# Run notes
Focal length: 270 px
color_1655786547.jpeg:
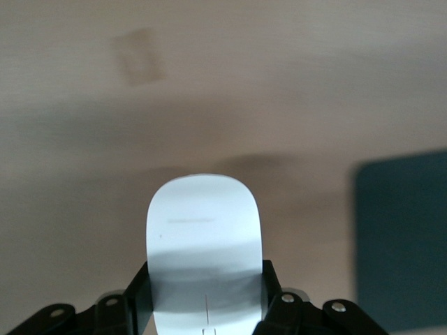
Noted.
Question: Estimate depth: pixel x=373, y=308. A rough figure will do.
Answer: Approx. 22 cm.

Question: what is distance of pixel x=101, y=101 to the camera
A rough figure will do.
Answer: Approx. 16 cm.

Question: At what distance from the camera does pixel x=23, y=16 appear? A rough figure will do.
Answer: Approx. 15 cm.

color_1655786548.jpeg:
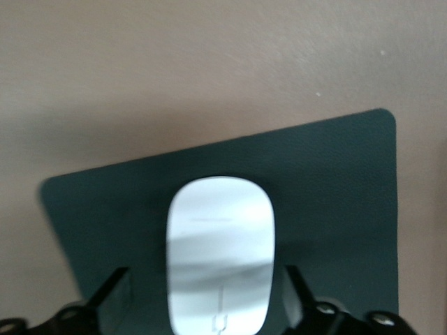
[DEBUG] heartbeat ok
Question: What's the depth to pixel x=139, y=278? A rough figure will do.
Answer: Approx. 17 cm.

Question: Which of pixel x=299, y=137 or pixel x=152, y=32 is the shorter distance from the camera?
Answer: Pixel x=152, y=32.

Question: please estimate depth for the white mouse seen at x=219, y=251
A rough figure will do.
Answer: Approx. 15 cm.

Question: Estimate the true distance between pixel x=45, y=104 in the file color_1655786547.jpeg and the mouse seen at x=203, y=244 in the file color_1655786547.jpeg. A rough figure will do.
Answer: Approx. 13 cm.

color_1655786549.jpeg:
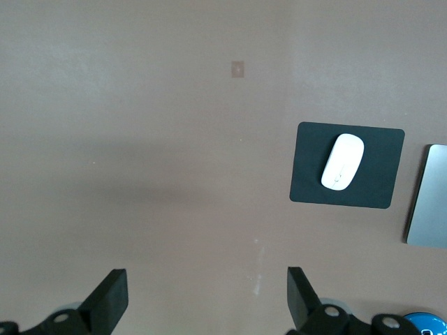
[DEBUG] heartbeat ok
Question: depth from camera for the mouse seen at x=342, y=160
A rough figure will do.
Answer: Approx. 51 cm.

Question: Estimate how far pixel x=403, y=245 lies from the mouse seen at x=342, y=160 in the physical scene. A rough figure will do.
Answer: Approx. 25 cm.

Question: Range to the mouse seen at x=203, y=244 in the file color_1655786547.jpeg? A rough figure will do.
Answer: Approx. 14 cm.

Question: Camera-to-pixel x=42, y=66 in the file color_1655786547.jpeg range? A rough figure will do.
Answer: Approx. 16 cm.

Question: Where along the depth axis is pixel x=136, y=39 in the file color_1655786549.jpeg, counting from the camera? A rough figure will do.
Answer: Approx. 50 cm.

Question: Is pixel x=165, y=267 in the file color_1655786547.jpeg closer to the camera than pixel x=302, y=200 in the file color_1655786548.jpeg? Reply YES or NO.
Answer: YES.

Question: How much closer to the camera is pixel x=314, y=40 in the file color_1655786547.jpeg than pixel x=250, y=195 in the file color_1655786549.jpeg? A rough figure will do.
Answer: 40 cm.

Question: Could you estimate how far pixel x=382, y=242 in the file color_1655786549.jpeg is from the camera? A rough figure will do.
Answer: Approx. 57 cm.

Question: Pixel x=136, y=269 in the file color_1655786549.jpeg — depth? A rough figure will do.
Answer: Approx. 61 cm.

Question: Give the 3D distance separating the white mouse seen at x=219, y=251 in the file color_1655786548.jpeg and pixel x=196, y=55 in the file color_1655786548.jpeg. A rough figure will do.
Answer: Approx. 10 cm.

